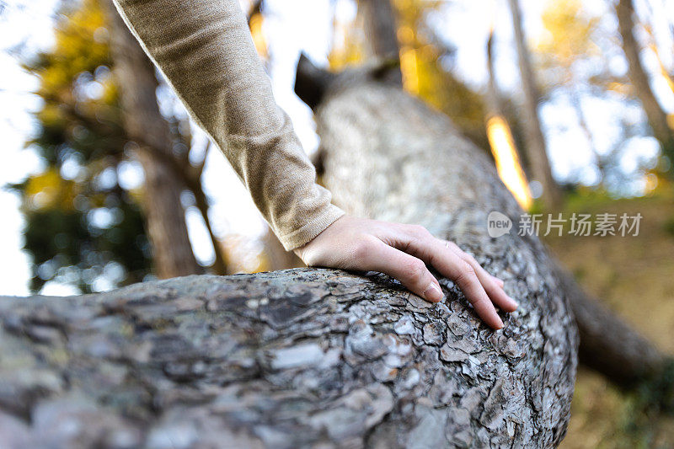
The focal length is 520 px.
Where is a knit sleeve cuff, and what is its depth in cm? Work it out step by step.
Position in the image: (311, 228)
Edge pixels: (283, 247), (340, 209)
Size in the image = √((340 − 283)² + (247 − 209)²) = 69 px
Real size ≈ 6.5 cm
Depth = focal length × real size ÷ size in the image = 520 × 6.5 ÷ 69 = 49.0 cm
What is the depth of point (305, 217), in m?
0.49
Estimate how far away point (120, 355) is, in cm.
31.8
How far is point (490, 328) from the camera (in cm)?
48.0
